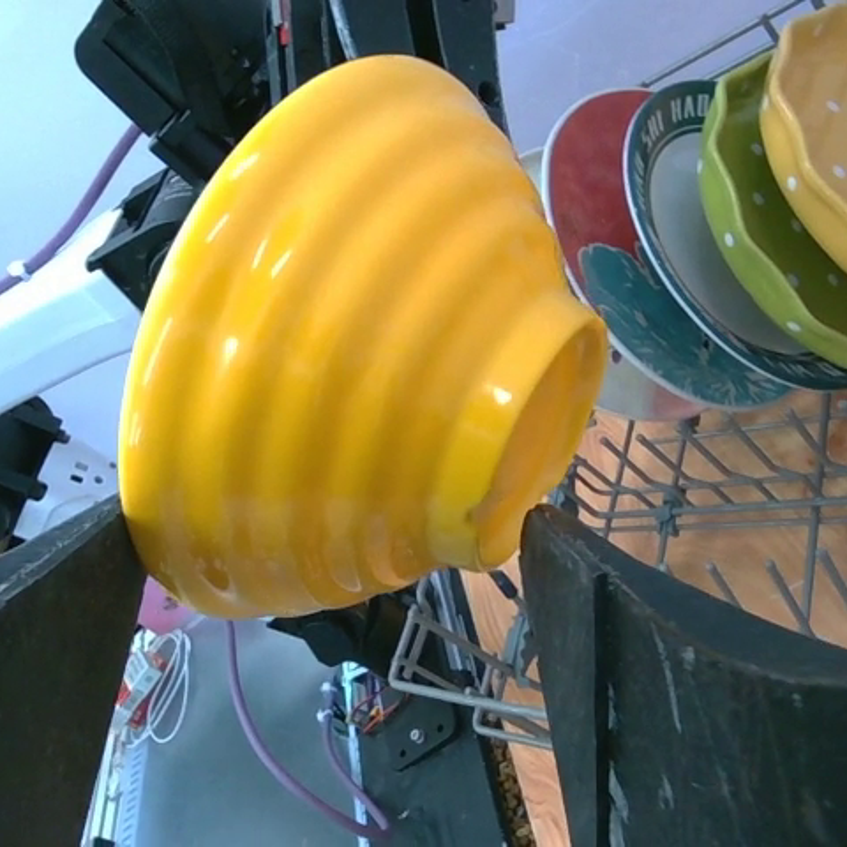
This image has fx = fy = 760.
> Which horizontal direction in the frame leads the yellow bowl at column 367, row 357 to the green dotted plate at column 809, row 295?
right
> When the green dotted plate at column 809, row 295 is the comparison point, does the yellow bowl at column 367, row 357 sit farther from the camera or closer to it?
closer
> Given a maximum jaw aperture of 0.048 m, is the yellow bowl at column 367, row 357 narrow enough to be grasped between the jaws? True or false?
false
